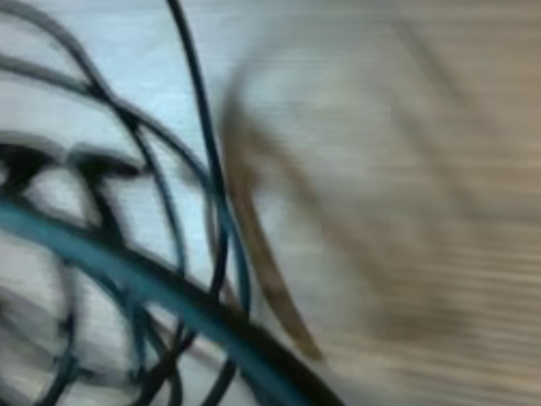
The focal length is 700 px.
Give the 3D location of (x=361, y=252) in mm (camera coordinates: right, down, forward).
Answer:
(27, 14, 203)

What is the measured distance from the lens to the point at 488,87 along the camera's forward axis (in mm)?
188

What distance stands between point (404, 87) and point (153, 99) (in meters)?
0.089

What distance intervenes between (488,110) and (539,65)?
0.060ft

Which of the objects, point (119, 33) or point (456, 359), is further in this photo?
point (119, 33)

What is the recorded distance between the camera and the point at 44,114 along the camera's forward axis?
26.7 centimetres

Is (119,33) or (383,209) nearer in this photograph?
(383,209)

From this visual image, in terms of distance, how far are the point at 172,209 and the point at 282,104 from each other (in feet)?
0.168

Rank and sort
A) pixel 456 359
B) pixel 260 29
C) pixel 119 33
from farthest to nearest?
pixel 119 33 → pixel 260 29 → pixel 456 359

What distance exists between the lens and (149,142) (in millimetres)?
243

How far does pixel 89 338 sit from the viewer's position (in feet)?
0.816

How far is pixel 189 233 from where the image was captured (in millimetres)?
233

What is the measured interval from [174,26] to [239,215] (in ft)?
0.226

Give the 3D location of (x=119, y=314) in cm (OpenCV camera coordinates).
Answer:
(-4.9, 3.7, 24.2)

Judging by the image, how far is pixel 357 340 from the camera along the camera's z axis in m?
0.202

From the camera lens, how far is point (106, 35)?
0.838 ft

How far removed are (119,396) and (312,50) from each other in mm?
130

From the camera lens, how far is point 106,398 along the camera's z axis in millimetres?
244

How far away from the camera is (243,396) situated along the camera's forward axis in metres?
0.219

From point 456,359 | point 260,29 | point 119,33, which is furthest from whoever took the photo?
point 119,33

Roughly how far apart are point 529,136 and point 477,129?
1.5cm

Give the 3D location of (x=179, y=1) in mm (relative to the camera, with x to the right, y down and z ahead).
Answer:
(-29, -68, 241)
